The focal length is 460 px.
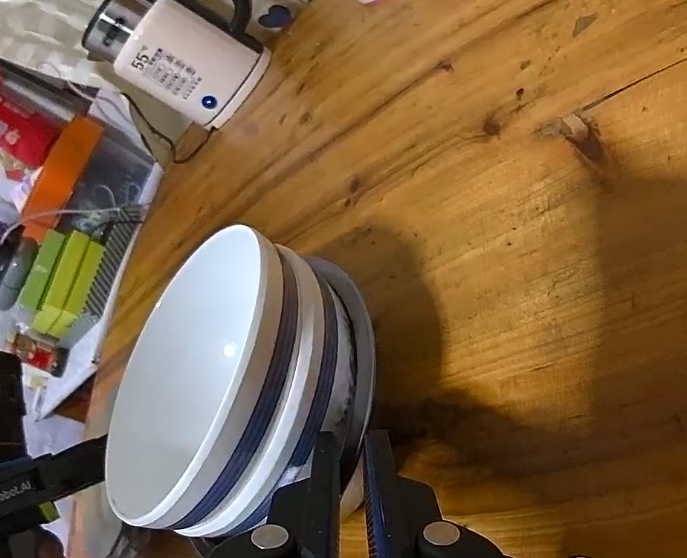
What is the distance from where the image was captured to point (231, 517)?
115 millimetres

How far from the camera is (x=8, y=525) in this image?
0.503 feet

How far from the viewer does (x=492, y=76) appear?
0.696 feet

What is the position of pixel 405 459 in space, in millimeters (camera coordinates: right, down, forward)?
(23, 65, 155)

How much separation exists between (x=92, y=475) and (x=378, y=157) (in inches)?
8.86

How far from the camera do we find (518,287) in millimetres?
153

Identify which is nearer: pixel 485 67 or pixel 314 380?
pixel 314 380

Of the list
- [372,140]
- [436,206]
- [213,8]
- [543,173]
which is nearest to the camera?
[543,173]

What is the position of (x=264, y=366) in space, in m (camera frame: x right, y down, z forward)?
(-0.020, 0.022, 0.113)

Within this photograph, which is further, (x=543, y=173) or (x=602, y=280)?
(x=543, y=173)

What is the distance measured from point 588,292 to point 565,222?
30 millimetres

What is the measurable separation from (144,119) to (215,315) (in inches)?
26.34

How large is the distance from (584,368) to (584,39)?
15.7cm

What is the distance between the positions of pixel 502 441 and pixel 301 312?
0.075 metres

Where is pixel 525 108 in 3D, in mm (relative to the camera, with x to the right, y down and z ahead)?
(82, -79, 186)

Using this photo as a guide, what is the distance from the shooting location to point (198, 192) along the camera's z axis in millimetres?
509

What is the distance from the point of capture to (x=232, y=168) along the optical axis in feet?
1.495

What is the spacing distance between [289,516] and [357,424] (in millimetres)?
48

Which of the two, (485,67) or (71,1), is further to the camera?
(71,1)

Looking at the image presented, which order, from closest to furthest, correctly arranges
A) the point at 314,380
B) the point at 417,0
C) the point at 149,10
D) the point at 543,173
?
the point at 314,380
the point at 543,173
the point at 417,0
the point at 149,10

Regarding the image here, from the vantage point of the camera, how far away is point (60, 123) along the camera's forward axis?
2.687 feet

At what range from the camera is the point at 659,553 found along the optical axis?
8.0cm

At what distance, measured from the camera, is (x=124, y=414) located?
0.176 metres
